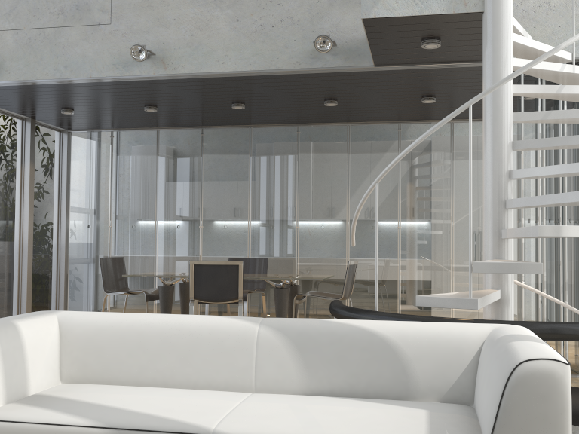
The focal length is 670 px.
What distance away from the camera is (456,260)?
847 cm

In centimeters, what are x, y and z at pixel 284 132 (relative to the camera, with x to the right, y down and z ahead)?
(-7, -112, 894)

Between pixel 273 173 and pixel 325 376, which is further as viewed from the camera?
pixel 273 173

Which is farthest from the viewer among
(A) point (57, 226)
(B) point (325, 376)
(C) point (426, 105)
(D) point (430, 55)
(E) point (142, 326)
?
(A) point (57, 226)

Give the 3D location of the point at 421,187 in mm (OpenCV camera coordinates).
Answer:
(1687, -381, 8569)

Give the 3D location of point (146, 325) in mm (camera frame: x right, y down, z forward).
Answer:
(-723, 547, 3381)

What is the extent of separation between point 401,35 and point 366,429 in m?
3.45

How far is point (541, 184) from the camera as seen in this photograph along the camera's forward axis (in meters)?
5.82

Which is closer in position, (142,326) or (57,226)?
(142,326)

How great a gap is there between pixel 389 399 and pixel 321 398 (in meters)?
0.32

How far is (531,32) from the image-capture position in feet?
18.8

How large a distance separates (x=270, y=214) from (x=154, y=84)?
9.16ft

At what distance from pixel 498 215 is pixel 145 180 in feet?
19.6

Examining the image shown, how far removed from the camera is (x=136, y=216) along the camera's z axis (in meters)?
9.32

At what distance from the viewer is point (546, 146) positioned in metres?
4.37

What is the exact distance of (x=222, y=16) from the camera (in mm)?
6284

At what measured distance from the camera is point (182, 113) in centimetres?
824

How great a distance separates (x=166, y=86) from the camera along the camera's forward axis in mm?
6832

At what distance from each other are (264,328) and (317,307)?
5.54 metres

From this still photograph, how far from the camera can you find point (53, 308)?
9405mm

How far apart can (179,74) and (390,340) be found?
4.05 metres

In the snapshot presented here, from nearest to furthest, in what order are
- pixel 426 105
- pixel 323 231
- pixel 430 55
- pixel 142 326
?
1. pixel 142 326
2. pixel 430 55
3. pixel 426 105
4. pixel 323 231

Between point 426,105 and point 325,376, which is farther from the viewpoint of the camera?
point 426,105
